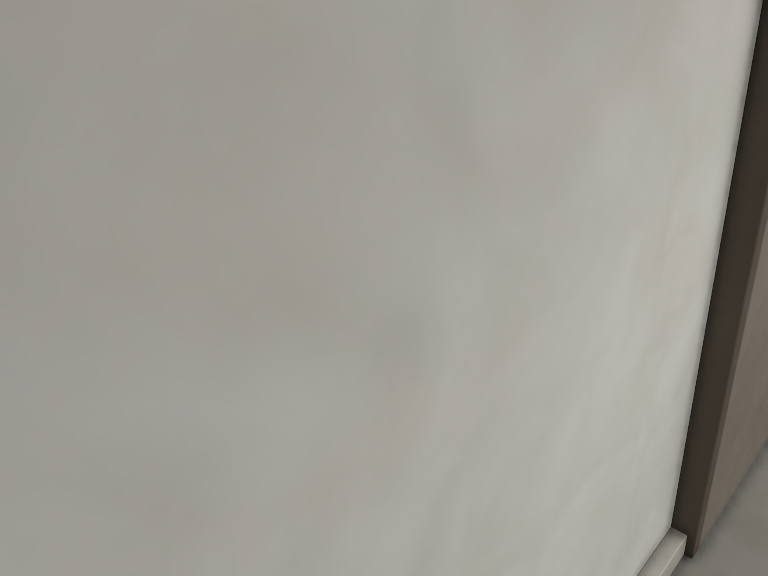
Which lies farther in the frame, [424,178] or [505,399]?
[505,399]

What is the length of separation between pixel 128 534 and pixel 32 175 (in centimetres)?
30.9

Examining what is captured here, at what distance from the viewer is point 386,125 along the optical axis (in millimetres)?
603

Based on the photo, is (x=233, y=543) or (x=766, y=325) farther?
(x=766, y=325)

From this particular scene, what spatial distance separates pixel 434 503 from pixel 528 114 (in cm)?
54.7

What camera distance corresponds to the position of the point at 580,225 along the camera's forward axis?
95.4 cm

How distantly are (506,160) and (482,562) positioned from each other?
679 millimetres

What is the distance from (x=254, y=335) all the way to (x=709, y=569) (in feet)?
6.392

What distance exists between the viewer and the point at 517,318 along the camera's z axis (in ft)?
2.923

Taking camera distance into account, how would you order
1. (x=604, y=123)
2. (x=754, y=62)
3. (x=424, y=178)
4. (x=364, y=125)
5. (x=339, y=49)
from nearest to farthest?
(x=339, y=49) < (x=364, y=125) < (x=424, y=178) < (x=604, y=123) < (x=754, y=62)

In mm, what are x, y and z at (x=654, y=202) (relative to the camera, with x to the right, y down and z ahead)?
(509, -161, 1141)

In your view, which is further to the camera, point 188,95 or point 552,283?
point 552,283

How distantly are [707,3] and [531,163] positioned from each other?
56.8 cm

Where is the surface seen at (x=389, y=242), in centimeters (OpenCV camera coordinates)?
(0.6, -4.9, 65.2)

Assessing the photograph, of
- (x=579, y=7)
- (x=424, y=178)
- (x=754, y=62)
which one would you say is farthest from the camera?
(x=754, y=62)

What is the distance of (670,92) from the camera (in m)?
1.060

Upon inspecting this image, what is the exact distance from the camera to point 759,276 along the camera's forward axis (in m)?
1.553

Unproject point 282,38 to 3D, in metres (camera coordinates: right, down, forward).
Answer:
(-0.083, -0.204, 0.495)

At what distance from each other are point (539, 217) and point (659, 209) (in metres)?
0.441

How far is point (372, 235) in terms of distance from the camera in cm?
63.0

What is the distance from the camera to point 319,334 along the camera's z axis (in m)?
0.614

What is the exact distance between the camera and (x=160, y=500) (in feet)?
1.743

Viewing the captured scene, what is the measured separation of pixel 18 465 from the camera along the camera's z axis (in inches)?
17.19
